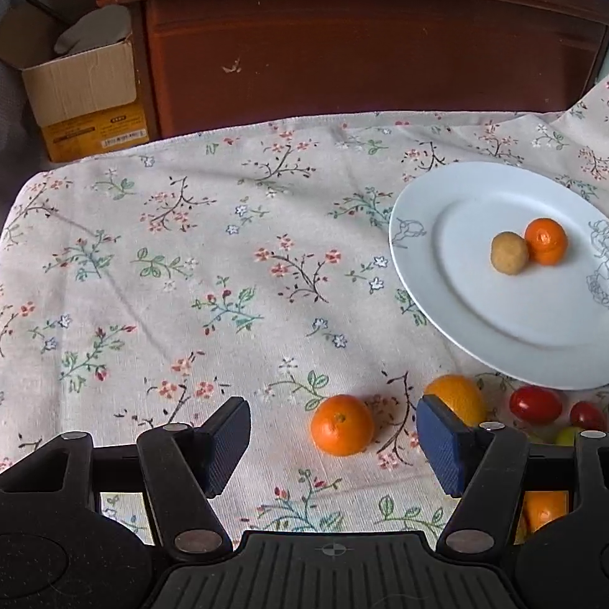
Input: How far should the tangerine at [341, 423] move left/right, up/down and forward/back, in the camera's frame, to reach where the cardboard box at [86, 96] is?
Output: 26.3 cm to the left / 26.6 cm up / 19.8 cm forward.
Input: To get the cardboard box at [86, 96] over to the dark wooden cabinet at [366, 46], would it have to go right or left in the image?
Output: Right.
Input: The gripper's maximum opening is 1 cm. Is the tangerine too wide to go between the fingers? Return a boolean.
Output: True
